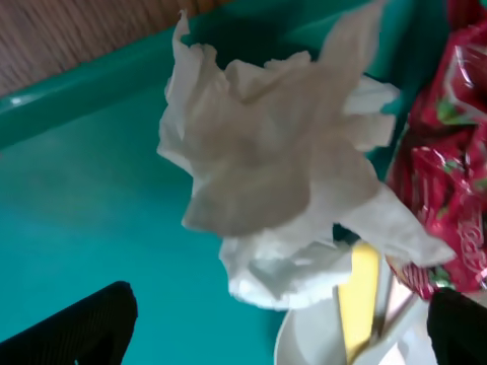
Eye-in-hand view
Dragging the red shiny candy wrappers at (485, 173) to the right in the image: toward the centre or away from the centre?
Away from the centre
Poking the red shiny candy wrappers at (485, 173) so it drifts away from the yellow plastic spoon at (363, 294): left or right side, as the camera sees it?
Left
